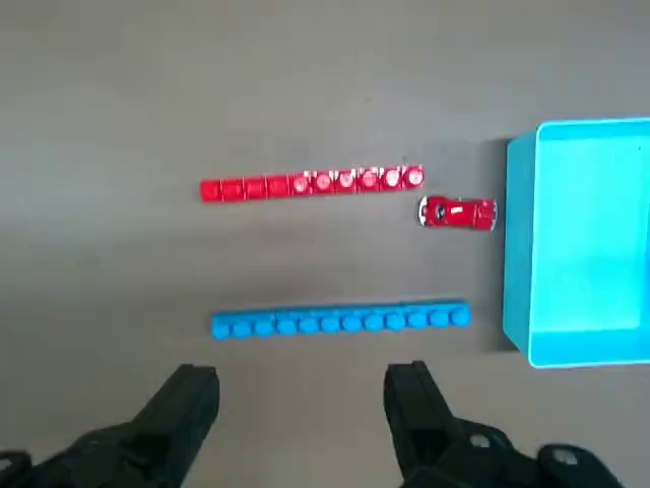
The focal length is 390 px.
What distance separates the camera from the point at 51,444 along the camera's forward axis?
25.09 inches

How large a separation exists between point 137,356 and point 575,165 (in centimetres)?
71.1

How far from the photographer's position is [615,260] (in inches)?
22.23

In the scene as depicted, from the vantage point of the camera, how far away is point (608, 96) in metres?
0.552

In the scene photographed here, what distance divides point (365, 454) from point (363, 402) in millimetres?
93

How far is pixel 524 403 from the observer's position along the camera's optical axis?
2.038ft

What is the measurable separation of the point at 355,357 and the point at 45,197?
1.717 feet

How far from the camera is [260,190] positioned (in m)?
0.541

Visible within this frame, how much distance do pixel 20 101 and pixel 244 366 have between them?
0.503 m

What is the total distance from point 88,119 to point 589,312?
0.783 metres

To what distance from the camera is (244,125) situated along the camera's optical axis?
558 millimetres

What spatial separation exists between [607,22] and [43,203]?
0.845 meters

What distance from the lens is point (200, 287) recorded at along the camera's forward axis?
23.63 inches

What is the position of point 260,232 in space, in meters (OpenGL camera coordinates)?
(-0.100, 0.024, -0.584)

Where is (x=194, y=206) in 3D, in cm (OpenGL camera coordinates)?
(-19.8, 6.1, -58.1)

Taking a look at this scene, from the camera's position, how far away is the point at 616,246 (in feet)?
1.843

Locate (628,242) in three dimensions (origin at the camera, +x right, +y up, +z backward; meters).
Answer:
(0.432, 0.008, -0.561)

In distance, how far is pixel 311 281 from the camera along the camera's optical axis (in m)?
0.593
